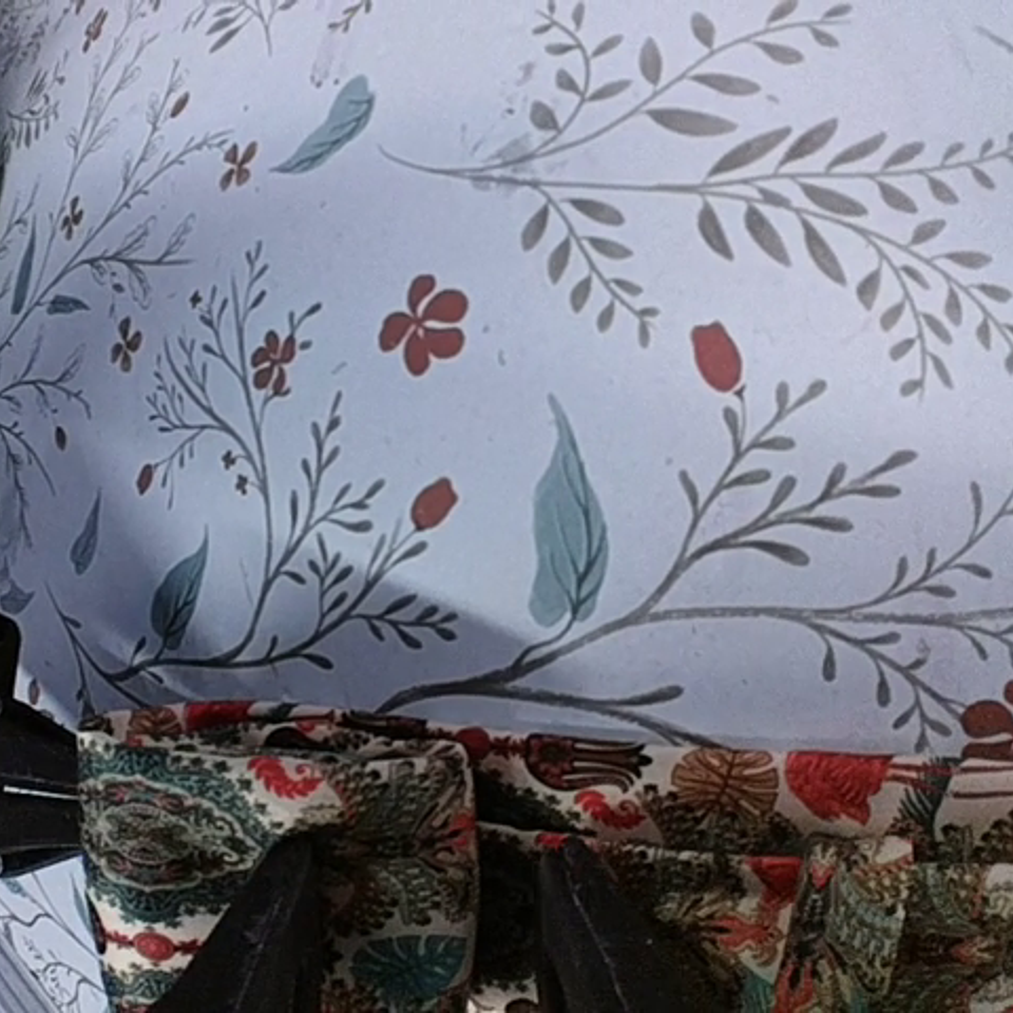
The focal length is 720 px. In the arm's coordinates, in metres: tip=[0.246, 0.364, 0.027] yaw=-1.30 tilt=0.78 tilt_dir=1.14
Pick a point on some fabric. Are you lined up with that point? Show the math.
Fabric: pixel (830, 881)
Going straight down, the gripper lands at: (429, 869)
Error right in the picture ≈ 0.054 m
Error up in the picture ≈ 0.006 m
Picture right, in the arm's axes = (cos(yaw), sin(yaw)) = (cos(-1.30), sin(-1.30)) = (0.267, -0.964)
Picture up, in the arm's axes = (-sin(yaw), cos(yaw)) = (0.964, 0.267)
Move = error right × picture right + error up × picture up = 0.054 × (0.267, -0.964) + 0.006 × (0.964, 0.267) = (0.020, -0.050) m
Goal = tip + move = (0.246, 0.364) + (0.020, -0.050) = (0.266, 0.314) m
Length of the move = √(0.020² + (-0.050)²) = 0.054 m
Lined up (within 0.02 m)? 0.054 ≥ 0.02, so no
